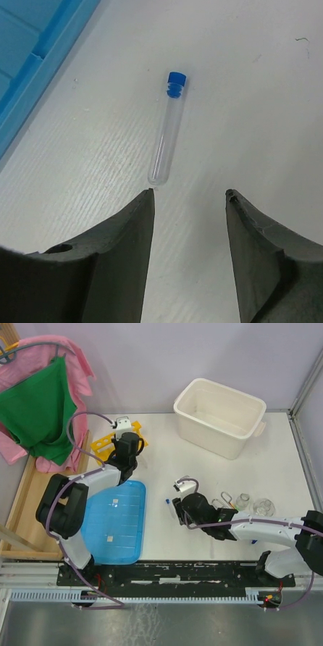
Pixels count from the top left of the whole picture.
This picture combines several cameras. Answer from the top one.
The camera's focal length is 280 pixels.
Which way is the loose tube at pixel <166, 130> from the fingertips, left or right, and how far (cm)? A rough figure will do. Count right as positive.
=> -2
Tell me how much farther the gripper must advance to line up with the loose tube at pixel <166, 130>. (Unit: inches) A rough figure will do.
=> 3
